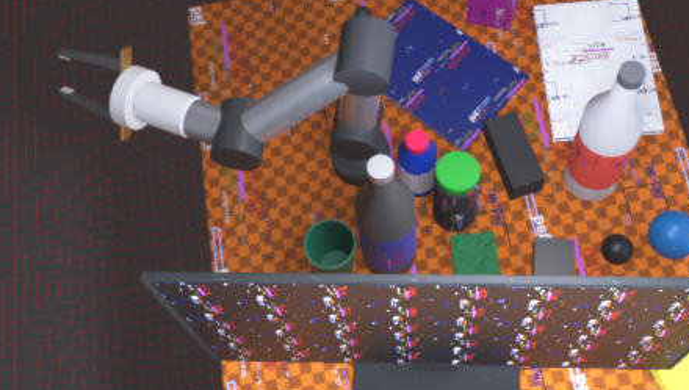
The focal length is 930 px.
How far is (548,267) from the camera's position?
4.149ft

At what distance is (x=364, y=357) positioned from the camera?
1.141 m

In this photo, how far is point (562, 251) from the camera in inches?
50.05

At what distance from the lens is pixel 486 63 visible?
1.419 metres

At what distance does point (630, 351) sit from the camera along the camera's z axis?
3.479 ft

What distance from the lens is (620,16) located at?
1428 mm

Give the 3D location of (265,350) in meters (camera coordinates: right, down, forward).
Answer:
(-0.095, 0.185, 1.121)

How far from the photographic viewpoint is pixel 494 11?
1.410 metres

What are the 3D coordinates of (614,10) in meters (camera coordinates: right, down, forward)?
(0.416, -0.285, 1.433)

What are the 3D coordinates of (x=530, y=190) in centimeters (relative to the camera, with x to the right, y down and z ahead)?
(26.3, -0.7, 132.6)

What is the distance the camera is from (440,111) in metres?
1.393

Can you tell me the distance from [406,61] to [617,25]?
0.326 metres

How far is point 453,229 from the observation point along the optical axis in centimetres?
131.4

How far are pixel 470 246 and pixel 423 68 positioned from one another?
305 mm
